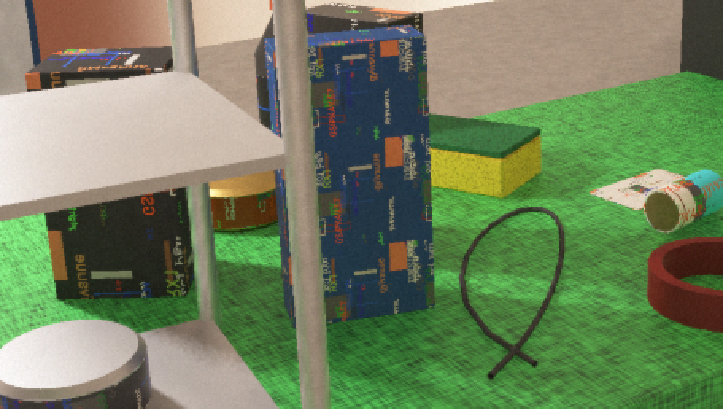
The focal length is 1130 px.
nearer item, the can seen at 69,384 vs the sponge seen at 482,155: can
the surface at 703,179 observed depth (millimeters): 846
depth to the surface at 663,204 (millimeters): 827
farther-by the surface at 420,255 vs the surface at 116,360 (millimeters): 117
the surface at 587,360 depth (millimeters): 663
